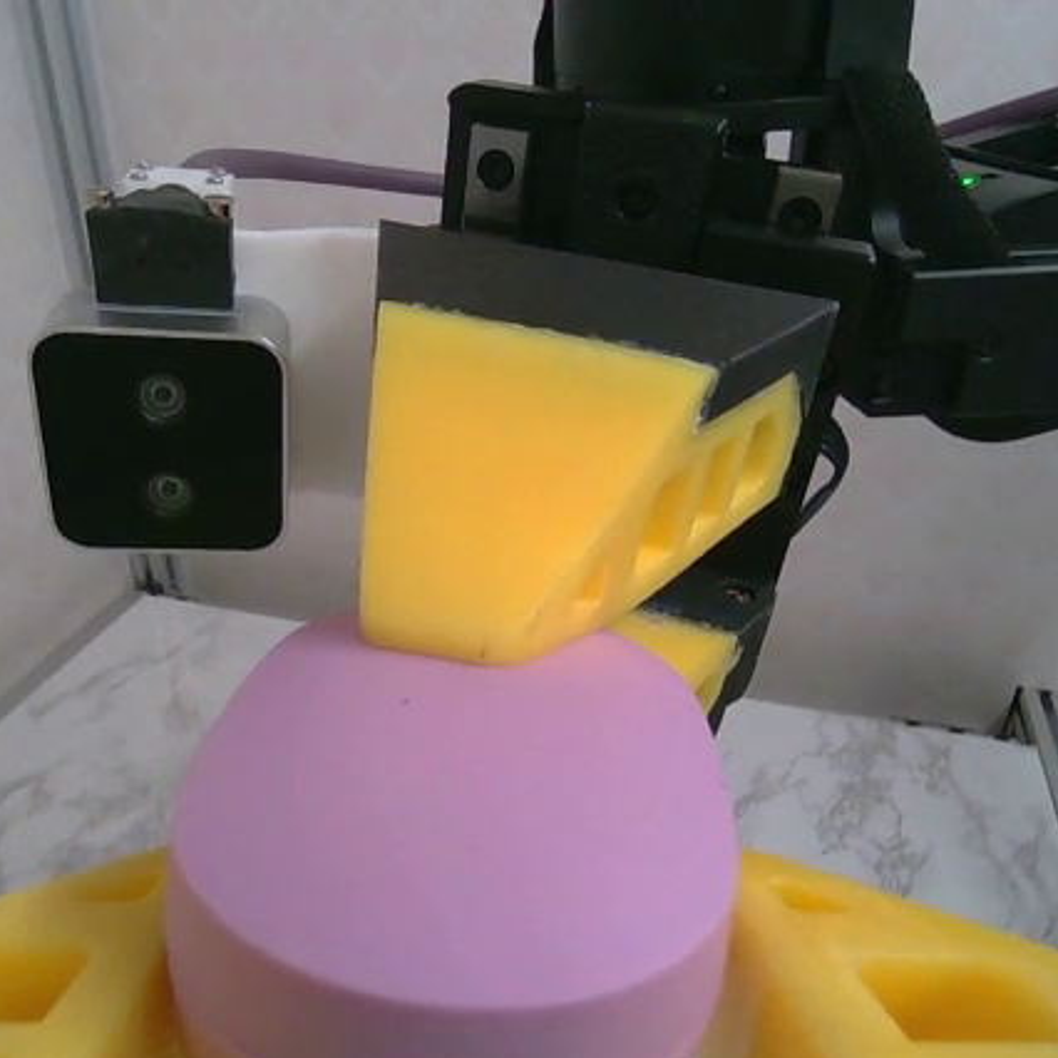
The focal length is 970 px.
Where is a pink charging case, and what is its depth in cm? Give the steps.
Position in the image: (450, 905)
Opposite edges: (167, 905), (731, 905)
Apparent size = 731 - 167 = 564 px
Actual size ≈ 3.6 cm
Distance = focal length * actual size / apparent size = 970 * 3.6 / 564 = 6.2 cm
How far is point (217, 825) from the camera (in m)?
0.063
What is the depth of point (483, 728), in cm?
7.3
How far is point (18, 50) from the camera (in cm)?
66.6
